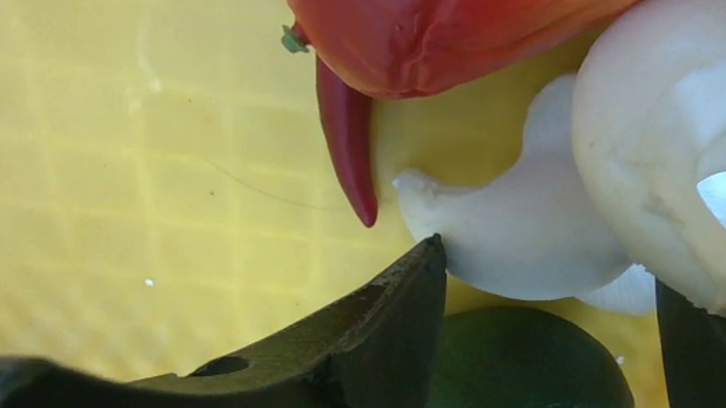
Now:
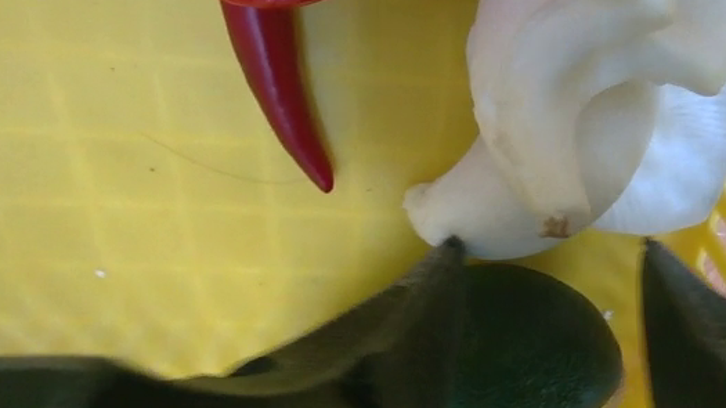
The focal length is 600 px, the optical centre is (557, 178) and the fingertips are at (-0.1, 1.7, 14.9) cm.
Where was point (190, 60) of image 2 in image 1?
[263, 98]
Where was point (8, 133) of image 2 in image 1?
[85, 150]
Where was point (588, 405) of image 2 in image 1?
out of view
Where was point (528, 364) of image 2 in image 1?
out of view
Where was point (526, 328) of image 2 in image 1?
[548, 375]
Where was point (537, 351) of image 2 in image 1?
[557, 399]
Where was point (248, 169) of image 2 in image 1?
[299, 196]
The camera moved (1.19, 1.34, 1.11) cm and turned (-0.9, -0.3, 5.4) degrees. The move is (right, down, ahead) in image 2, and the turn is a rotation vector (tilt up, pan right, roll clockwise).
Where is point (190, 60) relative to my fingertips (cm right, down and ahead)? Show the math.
Same point in image 1: (263, 98)
Lens distortion: small
Without the rotation = (263, 98) rotated by (0.9, 0.3, -5.4) degrees = (260, 117)
Shift in x = 260 - 190 = 70 px
Pixels from centre = 260 - 557 = -297 px
Depth = (focal length * move right - pixels from centre * move ahead) / shift = (600 * 1.19 - (-297) * 1.11) / 70 = (714 - (-329.67)) / 70 = 1043.67 / 70 = 14.9 cm
Right of the camera = (x - centre x) * depth / focal length = (190 - 557) * 14.9 / 600 = -9.1 cm
Down from the camera = (y - centre y) * depth / focal length = (60 - 178) * 14.9 / 600 = -2.9 cm
Offset = (right, down, depth) - fingertips = (-9.1, -2.9, 14.9) - (-0.1, 1.7, 14.9) = (-9.0, -4.6, 0.0) cm
Between the fingers? no
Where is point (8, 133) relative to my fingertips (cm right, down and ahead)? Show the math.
Same point in image 1: (85, 150)
Lens distortion: small
Without the rotation = (85, 150) rotated by (0.9, 0.3, -5.4) degrees = (89, 185)
Shift in x = 89 - 8 = 81 px
Pixels from centre = 89 - 557 = -468 px
Depth = (focal length * move right - pixels from centre * move ahead) / shift = (600 * 1.19 - (-468) * 1.11) / 81 = (714 - (-519.48)) / 81 = 1233.48 / 81 = 15.2 cm
Right of the camera ~ -14.1 cm
Down from the camera ~ -1.2 cm
Offset = (right, down, depth) - fingertips = (-14.1, -1.2, 15.2) - (-0.1, 1.7, 14.9) = (-14.0, -2.9, 0.3) cm
Between the fingers? no
